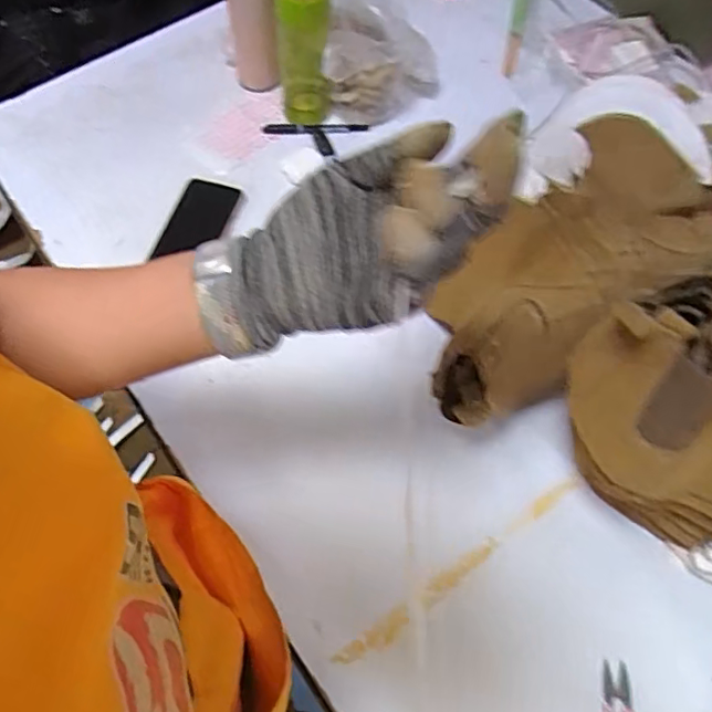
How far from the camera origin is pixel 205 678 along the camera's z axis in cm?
37.7

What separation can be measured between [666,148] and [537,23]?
47.2 cm

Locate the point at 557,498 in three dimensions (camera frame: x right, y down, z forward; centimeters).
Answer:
(19.7, 14.1, 65.2)

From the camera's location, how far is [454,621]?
0.599 m

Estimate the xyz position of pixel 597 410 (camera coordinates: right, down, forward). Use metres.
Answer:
(0.183, 0.042, 0.509)

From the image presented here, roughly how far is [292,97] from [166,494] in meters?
0.618

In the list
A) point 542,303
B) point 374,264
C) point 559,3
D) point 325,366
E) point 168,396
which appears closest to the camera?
point 374,264

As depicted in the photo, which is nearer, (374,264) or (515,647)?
(374,264)

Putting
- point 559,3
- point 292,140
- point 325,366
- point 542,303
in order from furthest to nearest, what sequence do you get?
point 559,3 → point 292,140 → point 325,366 → point 542,303

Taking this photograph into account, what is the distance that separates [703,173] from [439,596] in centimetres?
49.3

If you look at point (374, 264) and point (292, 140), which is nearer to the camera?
point (374, 264)

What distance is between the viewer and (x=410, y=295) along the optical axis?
30.1cm

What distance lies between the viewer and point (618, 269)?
1.972ft

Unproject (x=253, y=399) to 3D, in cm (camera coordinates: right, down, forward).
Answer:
(-11.1, 4.7, 67.3)

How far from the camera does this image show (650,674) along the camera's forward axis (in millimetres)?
587

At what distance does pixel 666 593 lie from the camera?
2.020 ft

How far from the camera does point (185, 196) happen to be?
815mm

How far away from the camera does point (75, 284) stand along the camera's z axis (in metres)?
0.368

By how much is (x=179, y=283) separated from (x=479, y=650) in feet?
1.451

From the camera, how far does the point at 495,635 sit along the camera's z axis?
0.597 meters

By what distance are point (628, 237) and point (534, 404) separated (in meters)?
0.183

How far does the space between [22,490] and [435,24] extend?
0.950 metres

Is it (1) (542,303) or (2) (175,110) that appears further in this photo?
(2) (175,110)
